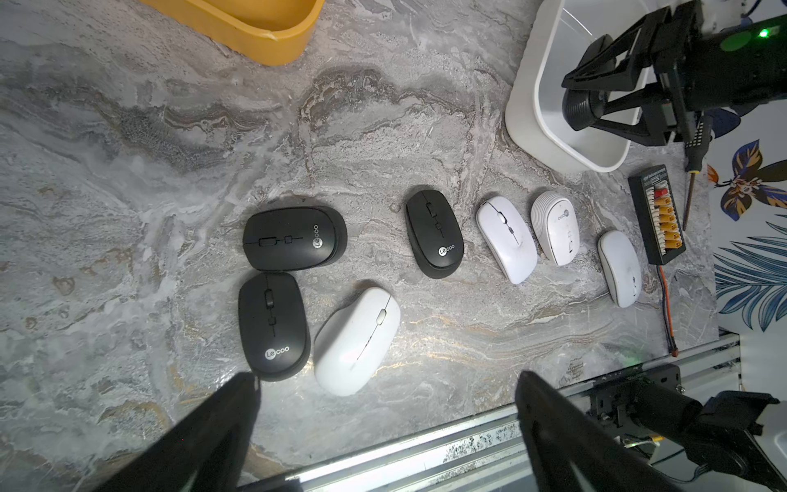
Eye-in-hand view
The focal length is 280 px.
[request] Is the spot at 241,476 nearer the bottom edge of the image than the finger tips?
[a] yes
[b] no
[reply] a
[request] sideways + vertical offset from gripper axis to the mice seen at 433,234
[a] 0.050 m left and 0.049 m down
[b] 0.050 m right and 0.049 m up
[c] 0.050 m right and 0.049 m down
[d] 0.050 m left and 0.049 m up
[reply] c
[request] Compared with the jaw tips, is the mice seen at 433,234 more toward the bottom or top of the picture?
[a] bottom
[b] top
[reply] b
